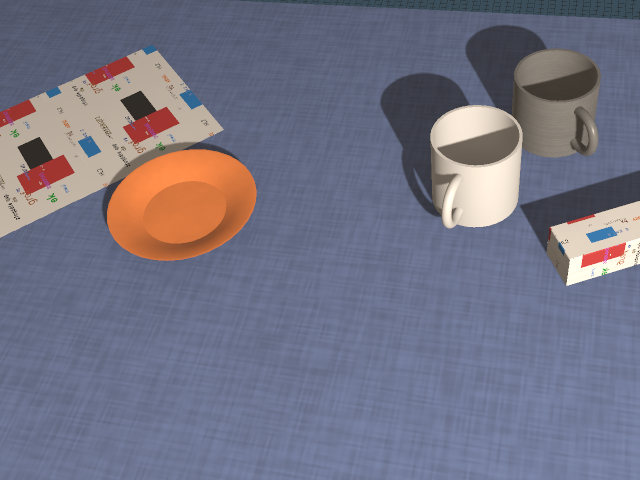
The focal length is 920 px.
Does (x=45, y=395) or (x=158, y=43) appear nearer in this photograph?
(x=45, y=395)

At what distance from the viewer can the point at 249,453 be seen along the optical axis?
0.804 meters

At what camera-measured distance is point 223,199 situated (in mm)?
1006

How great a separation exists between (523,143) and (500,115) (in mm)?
87

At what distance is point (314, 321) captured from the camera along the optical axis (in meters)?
0.889

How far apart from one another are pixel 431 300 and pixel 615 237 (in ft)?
0.598

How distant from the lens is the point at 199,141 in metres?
1.078

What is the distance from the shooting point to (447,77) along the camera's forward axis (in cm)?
110.3

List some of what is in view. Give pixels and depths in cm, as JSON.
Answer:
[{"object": "plate", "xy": [181, 205], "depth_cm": 100.7}]

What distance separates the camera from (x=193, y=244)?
0.961 m

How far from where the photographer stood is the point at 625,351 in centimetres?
82.8

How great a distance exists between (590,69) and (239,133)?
1.313 ft

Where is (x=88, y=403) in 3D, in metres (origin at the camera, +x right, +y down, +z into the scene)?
(-0.216, 0.153, 0.857)

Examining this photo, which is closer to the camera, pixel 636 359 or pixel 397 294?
pixel 636 359

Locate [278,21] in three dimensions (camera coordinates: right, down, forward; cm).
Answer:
(-5.5, -28.9, 121.6)

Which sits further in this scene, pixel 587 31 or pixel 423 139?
pixel 587 31

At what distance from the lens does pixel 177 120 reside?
1107mm

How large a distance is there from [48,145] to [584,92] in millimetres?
627
